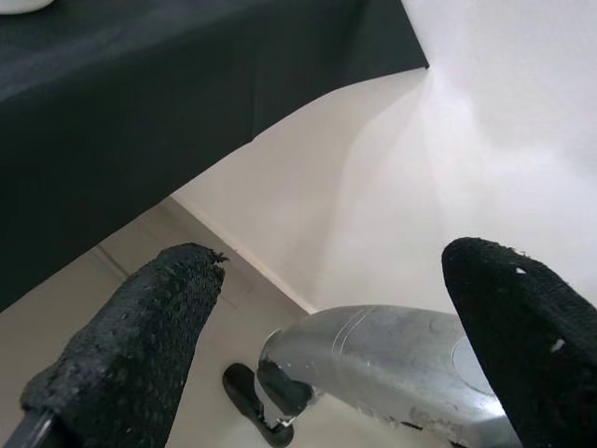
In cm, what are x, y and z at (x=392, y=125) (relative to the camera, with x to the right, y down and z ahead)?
(10.6, -11.4, 44.8)

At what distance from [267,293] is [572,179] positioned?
0.62 m

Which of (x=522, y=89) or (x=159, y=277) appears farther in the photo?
(x=522, y=89)

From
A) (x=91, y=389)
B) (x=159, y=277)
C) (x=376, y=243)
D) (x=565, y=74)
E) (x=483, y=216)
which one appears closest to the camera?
(x=91, y=389)

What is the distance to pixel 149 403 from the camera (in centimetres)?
6.4

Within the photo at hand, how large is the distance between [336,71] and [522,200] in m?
0.26

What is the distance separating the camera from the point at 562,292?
7.0 cm

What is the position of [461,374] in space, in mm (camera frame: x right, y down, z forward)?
(108, 104, 257)

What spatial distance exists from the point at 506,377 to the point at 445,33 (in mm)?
364

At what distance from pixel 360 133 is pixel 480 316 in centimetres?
41.4

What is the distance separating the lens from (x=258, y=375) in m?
0.66

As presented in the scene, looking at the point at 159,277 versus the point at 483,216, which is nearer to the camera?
the point at 159,277

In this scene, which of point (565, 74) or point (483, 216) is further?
point (483, 216)

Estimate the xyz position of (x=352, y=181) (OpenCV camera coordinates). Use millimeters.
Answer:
(69, -57, 534)

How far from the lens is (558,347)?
0.06 m

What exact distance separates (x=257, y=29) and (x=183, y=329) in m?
0.23

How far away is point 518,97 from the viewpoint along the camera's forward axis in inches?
14.30

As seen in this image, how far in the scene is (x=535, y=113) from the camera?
0.36m

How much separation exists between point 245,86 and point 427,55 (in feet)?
0.68

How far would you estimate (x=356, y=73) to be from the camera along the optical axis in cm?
38.8

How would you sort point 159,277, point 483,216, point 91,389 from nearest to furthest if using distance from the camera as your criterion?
1. point 91,389
2. point 159,277
3. point 483,216

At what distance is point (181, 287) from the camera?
78 millimetres

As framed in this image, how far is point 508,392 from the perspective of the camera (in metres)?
0.07
